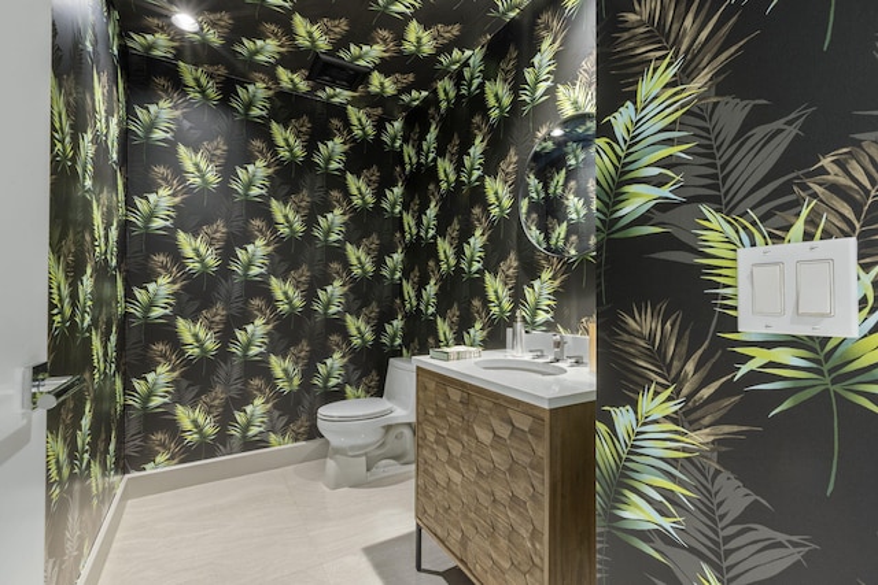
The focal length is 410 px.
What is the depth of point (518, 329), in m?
1.91
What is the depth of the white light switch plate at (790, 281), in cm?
50.9
